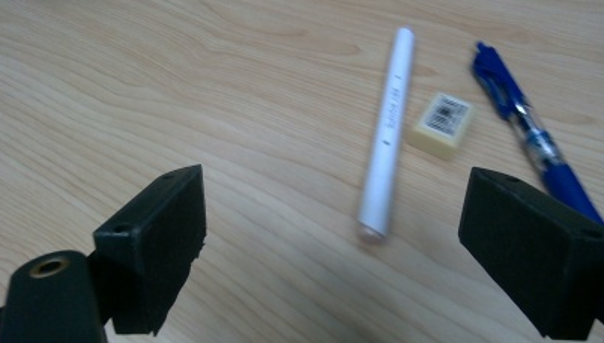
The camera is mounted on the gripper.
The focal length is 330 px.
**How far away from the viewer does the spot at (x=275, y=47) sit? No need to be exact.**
Around 22 cm

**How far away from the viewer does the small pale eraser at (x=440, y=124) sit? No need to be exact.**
Around 16 cm

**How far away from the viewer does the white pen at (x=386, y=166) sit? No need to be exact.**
Around 15 cm

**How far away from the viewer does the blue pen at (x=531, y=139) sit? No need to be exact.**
Around 16 cm

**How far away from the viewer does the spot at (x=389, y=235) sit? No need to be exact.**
Around 14 cm

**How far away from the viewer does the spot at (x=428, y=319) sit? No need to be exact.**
Around 12 cm

